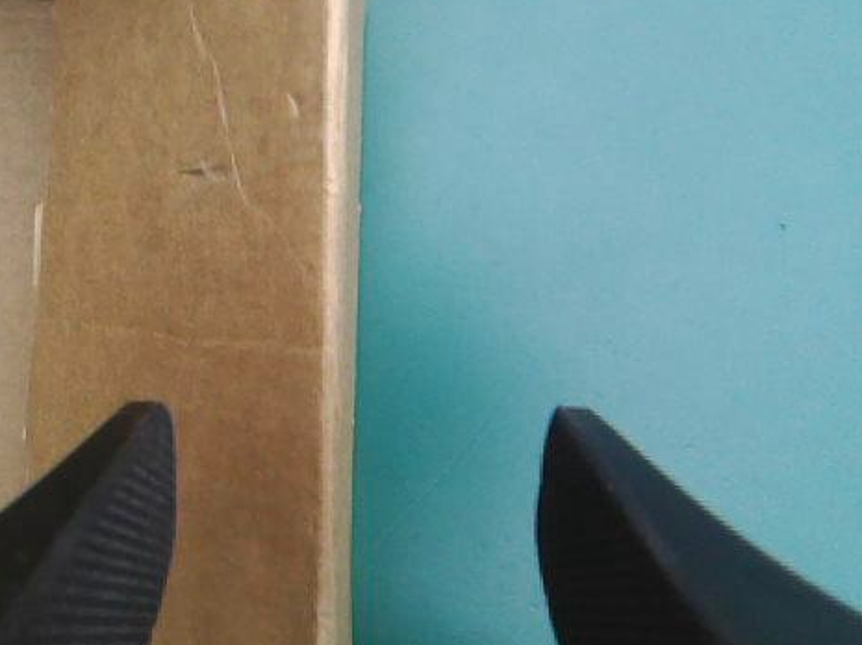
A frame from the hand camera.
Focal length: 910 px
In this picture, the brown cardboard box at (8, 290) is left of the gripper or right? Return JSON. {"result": "left"}
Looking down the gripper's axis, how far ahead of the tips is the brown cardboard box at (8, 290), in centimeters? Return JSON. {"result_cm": 13.8}
